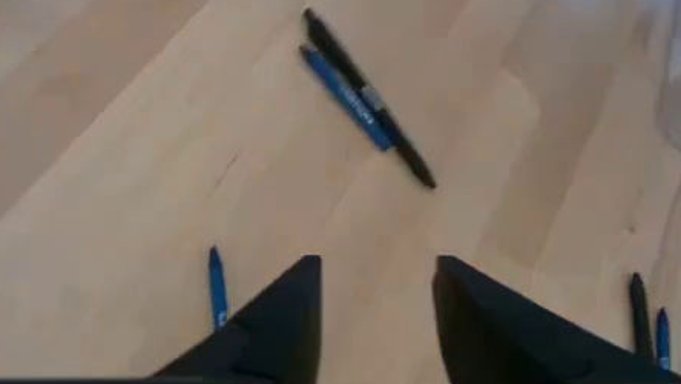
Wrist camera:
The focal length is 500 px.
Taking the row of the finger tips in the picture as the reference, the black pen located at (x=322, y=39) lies above it.
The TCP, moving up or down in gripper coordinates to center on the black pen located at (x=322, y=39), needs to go 1.6 in up.
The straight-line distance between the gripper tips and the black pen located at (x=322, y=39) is 9.9 in.
